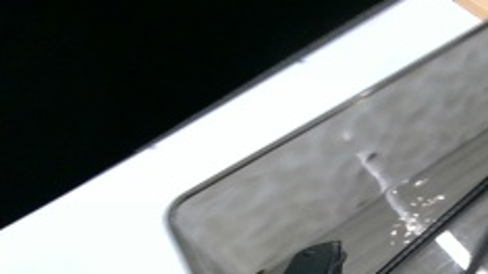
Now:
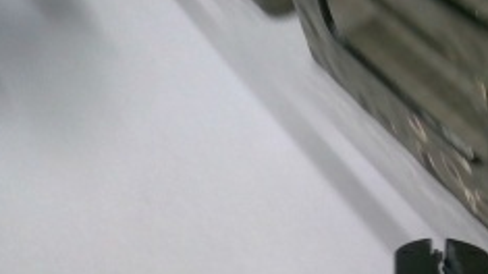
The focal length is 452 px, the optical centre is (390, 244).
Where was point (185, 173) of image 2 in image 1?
out of view
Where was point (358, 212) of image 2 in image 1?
out of view
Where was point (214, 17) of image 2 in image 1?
out of view
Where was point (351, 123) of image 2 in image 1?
out of view
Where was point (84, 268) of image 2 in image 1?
out of view
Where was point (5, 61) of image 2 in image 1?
out of view
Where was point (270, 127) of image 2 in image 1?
out of view
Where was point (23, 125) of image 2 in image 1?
out of view
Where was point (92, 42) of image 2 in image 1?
out of view
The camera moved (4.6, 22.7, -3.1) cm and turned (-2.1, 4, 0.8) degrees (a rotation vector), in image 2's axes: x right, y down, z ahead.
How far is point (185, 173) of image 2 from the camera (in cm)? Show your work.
Match in image 1: out of view, so can't triangulate
Estimated depth: about 18.1 cm
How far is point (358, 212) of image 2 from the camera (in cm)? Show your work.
Match in image 1: out of view, so can't triangulate
Estimated depth: about 16.3 cm
